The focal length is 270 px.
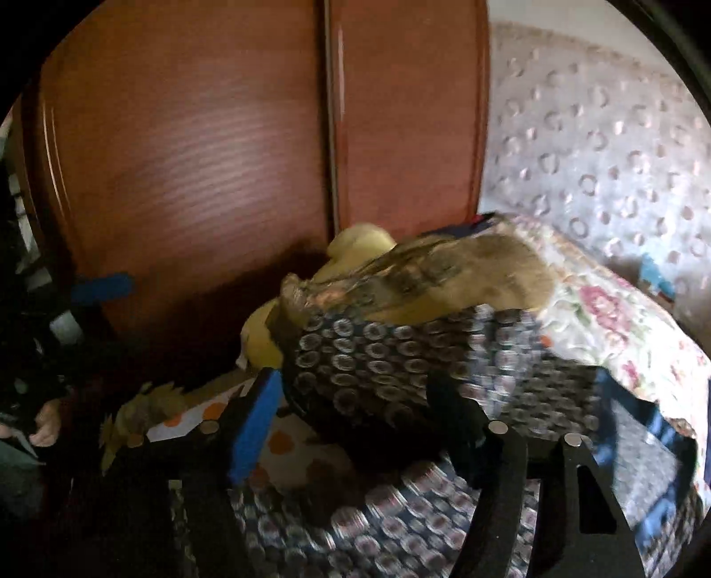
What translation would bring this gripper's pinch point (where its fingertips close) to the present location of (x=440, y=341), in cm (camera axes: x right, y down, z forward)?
(6.2, -0.8, 7.5)

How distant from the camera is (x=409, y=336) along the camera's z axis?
21.4 cm

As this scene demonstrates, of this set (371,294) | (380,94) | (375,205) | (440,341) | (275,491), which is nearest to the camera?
(275,491)

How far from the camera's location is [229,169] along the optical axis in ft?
1.69

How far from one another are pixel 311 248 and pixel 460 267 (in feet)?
1.77

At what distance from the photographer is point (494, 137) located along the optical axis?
63.37 inches

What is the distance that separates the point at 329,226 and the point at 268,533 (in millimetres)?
736

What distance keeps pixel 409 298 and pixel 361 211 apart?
55.8cm

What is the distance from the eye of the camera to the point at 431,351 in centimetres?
19.8

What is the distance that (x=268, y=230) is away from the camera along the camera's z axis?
65.9cm

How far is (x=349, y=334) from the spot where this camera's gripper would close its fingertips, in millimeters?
90

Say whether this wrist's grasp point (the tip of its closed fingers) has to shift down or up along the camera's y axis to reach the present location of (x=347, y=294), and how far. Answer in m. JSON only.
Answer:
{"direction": "up", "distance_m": 0.046}

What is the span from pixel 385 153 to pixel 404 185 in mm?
141

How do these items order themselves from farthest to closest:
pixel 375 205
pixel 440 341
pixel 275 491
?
pixel 375 205 → pixel 440 341 → pixel 275 491

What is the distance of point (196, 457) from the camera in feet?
0.20

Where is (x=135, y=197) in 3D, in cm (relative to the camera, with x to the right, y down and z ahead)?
(-45.6, -21.8, 40.7)

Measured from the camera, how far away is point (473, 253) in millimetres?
320

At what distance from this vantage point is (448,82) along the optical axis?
67.5 centimetres

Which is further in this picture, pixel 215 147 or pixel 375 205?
pixel 375 205

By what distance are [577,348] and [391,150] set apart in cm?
76.9

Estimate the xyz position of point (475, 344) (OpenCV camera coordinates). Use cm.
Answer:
(9.0, 3.2, 19.8)

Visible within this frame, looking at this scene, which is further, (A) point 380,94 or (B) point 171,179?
(A) point 380,94

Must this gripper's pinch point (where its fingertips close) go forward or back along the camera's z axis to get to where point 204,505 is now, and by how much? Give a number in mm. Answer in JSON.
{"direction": "back", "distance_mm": 82}

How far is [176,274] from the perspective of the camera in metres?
0.56

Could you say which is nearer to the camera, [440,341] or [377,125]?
[440,341]

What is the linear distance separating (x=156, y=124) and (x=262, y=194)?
12.39 inches

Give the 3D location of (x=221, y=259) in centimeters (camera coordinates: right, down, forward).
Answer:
(-32.8, -10.5, 61.5)
